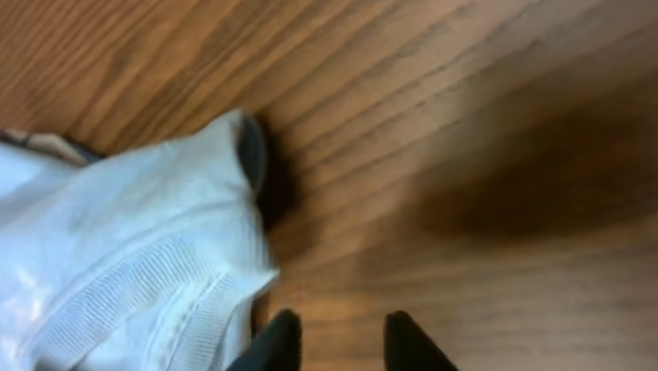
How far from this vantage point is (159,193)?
0.130m

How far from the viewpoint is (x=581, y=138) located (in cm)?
9.4

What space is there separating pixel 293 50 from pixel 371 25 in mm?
27

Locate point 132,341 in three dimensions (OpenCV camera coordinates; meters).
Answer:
(-0.072, 0.057, 0.140)

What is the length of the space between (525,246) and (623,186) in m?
0.028

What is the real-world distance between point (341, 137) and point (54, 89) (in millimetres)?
155

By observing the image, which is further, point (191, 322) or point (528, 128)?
point (191, 322)

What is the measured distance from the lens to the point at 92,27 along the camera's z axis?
166 mm

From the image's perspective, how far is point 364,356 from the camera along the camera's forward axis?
14.1 cm

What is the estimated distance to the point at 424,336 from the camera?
0.246 feet

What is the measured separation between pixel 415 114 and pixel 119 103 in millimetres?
131

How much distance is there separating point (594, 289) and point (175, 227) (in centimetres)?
12.7

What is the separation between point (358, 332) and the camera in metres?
0.139

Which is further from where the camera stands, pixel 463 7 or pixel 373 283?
pixel 373 283

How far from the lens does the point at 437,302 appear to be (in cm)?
12.2

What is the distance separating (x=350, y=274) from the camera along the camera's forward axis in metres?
0.135

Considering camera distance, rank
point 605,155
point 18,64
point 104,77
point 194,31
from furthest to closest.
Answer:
point 18,64 > point 104,77 > point 194,31 > point 605,155

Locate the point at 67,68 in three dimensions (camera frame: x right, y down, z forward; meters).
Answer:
(-0.122, -0.055, 0.180)

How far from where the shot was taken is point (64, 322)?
0.467ft

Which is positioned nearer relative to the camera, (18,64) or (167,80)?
(167,80)

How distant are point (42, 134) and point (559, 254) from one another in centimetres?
23.9

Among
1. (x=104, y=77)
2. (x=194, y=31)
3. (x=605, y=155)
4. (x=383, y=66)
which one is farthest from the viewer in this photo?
(x=104, y=77)

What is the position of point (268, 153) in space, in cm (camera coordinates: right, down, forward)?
(-2.2, -1.1, 13.9)
